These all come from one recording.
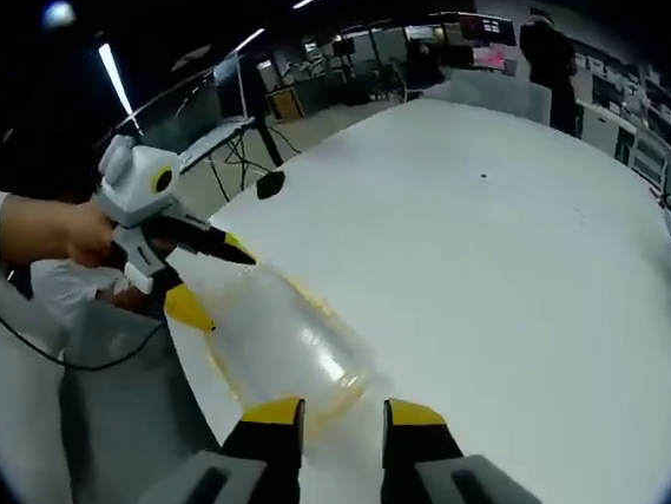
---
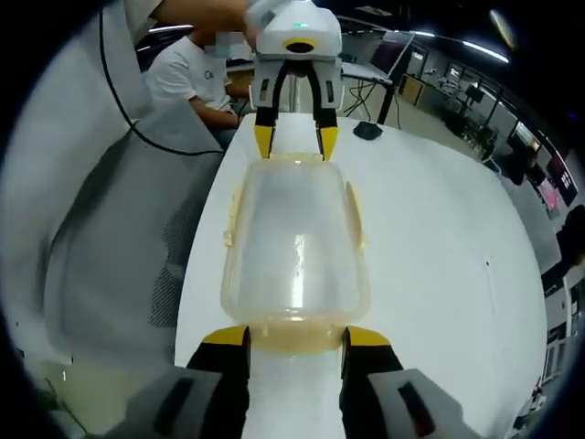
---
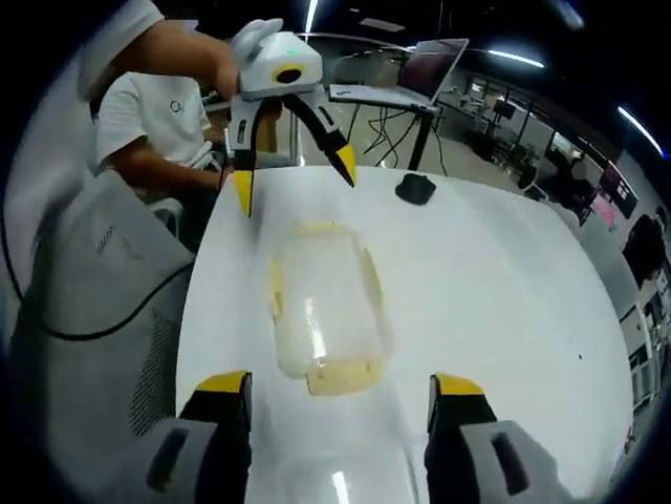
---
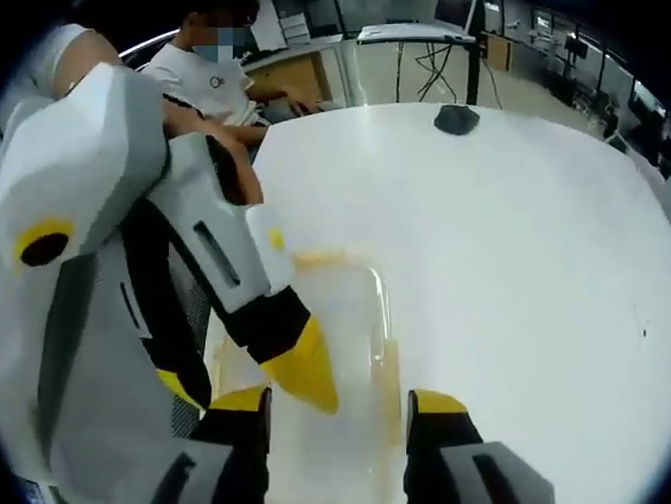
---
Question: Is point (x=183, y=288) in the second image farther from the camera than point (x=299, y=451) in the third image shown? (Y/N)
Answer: Y.

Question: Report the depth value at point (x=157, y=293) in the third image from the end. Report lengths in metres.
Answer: 0.221m.

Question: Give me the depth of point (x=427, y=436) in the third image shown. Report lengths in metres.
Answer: 0.146m.

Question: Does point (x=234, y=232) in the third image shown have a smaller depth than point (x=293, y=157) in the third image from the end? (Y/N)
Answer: N.

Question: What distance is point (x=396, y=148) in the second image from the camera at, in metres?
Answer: 0.451m.

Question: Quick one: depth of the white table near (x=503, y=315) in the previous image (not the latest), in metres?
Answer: 0.238m.

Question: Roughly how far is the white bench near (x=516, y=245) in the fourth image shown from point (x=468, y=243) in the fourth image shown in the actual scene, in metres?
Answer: 0.064m.

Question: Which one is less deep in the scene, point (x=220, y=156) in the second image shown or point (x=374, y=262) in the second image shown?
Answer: Point (x=374, y=262) in the second image shown.

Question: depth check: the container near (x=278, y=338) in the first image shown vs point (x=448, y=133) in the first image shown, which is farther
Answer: Point (x=448, y=133) in the first image shown.

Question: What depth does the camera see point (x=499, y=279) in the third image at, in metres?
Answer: 0.279m.

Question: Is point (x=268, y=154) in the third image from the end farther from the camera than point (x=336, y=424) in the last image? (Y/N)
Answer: Y.

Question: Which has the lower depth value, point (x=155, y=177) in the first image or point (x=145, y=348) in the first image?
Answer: Point (x=155, y=177) in the first image.

